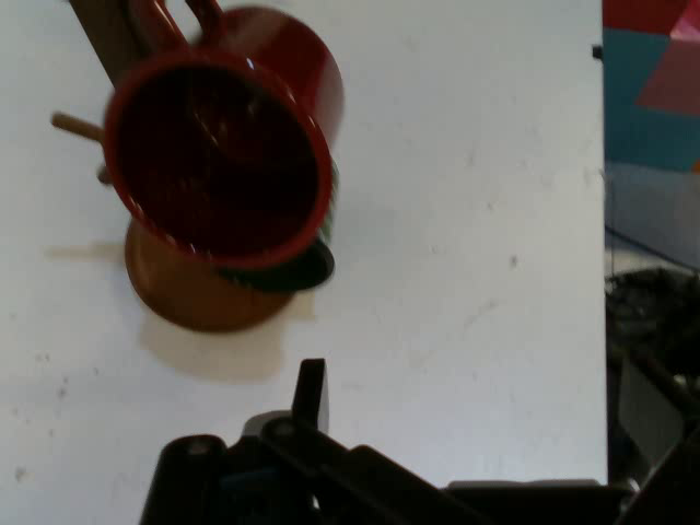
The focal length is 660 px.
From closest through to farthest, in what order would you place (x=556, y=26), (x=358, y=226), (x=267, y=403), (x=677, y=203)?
(x=267, y=403), (x=358, y=226), (x=556, y=26), (x=677, y=203)

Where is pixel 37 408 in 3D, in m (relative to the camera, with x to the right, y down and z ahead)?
(-0.231, 0.109, 0.494)

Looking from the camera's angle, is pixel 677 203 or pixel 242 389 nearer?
pixel 242 389

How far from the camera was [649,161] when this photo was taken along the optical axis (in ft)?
3.866

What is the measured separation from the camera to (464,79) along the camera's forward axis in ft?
1.971

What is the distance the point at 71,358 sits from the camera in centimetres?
50.8

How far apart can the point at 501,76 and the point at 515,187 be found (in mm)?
115

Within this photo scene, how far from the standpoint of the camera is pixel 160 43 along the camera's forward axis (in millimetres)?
289

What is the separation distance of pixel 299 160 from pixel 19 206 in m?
0.316

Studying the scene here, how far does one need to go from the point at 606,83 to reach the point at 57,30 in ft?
2.539

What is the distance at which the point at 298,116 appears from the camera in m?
0.269

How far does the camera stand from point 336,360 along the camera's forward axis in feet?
1.645

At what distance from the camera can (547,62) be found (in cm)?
60.5

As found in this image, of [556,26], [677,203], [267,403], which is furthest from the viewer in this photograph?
[677,203]

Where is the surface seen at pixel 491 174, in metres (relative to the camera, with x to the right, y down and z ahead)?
(0.119, -0.074, 0.561)

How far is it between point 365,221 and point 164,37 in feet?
0.933

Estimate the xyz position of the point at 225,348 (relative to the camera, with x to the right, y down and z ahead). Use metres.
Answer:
(-0.096, 0.067, 0.508)

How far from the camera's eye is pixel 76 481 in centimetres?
47.2

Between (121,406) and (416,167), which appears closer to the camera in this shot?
(121,406)

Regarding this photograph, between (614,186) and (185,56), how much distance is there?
107.2cm

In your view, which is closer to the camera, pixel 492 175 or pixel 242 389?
pixel 242 389

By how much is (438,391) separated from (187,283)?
8.21 inches

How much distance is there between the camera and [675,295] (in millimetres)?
909
